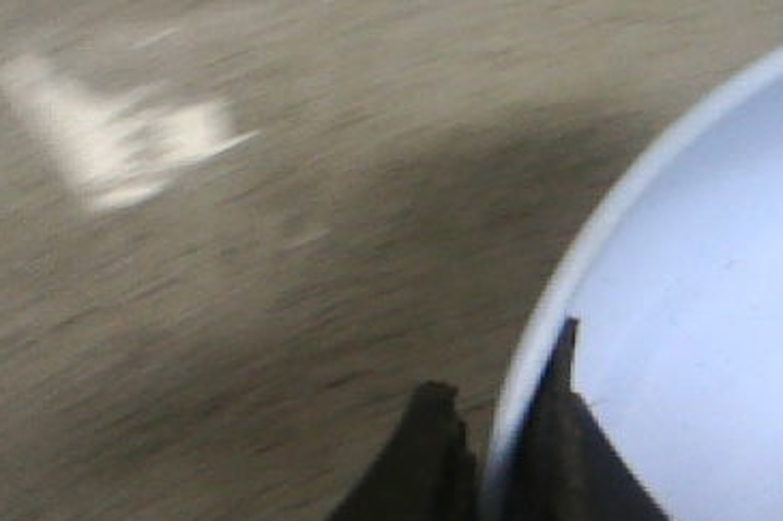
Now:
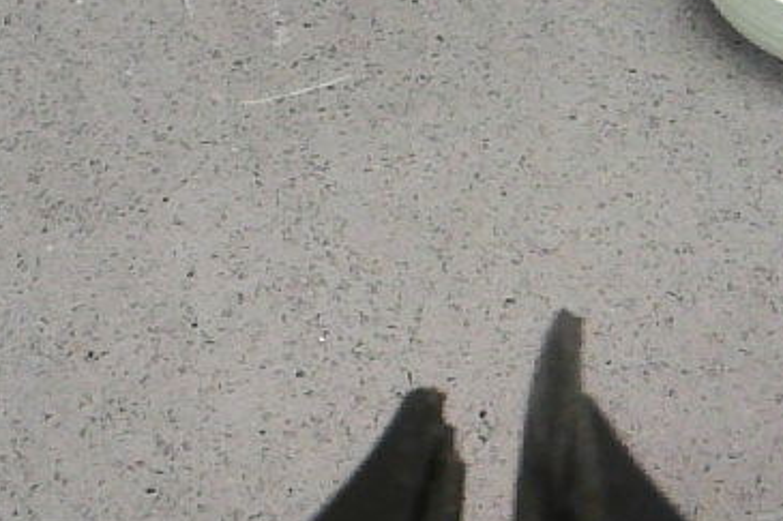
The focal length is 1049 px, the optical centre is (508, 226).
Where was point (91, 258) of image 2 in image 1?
out of view
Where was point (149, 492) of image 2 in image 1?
out of view
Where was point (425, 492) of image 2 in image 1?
on the gripper
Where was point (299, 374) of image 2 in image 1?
out of view
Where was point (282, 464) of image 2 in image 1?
out of view
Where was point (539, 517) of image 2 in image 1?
on the gripper
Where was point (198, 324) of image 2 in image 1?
out of view
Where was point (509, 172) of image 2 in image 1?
out of view
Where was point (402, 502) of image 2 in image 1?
on the gripper
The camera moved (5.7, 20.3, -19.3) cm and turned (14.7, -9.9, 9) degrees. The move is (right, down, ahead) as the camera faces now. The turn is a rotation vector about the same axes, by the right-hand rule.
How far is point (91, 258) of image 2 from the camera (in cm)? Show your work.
Same point in image 1: out of view, so can't triangulate
Estimated depth ≈ 36.0 cm
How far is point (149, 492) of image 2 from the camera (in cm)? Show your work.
Same point in image 1: out of view, so can't triangulate
Estimated depth ≈ 31.7 cm
